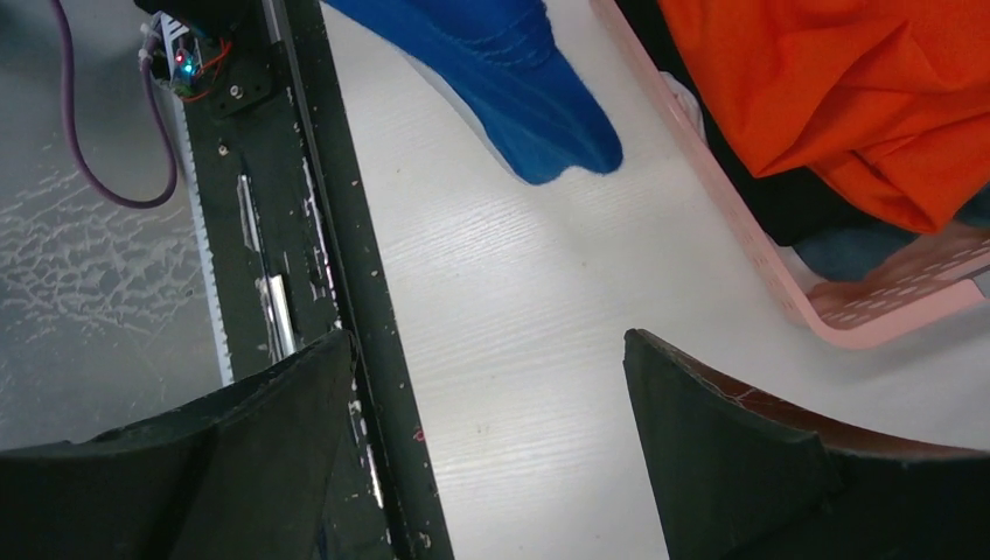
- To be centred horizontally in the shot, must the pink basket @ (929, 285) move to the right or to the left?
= left
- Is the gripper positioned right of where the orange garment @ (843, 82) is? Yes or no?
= No.
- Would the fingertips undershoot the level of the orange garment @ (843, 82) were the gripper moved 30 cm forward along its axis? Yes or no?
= No.
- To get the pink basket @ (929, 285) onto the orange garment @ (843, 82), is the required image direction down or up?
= up
